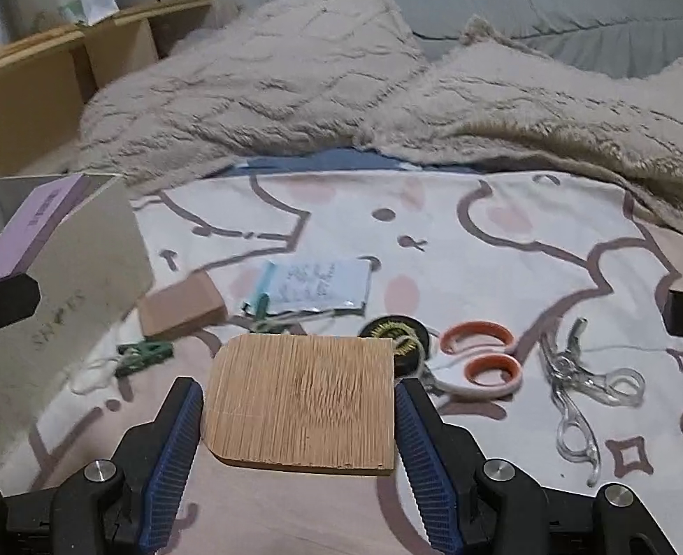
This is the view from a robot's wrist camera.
(1) Find the depth of the purple box seen at column 30, row 231. Tell me briefly.
Solution: About 15.5 cm from the camera.
(2) For this image, determine the depth of the blue-white packet seen at column 317, row 286. Tell me briefly.
Solution: I'd estimate 34.5 cm.
(3) What's the camera-distance offset of the green clip seen at column 145, row 354 beyond the bamboo block seen at column 306, row 402? Tell me briefly.
Solution: Looks like 19.3 cm.
(4) Depth-wise, the spot at column 526, row 407 or the brown cardboard box seen at column 184, row 314: which comes first? Tell me briefly.
Solution: The spot at column 526, row 407 is nearer the lens.
(5) how far between the blue-white packet seen at column 317, row 286 and the purple box seen at column 30, row 231
Tell me briefly.
Solution: About 22.5 cm, straight-line.
(6) The spot at column 393, row 545 and the eyelash curler seen at column 567, row 369: which of them is farther from the lens? Tell me briefly.
Solution: That's the eyelash curler seen at column 567, row 369.
(7) How far do you reckon the brown cardboard box seen at column 184, row 314 is from the bamboo block seen at column 306, row 402? Tell me briefly.
Solution: My estimate is 25.3 cm.
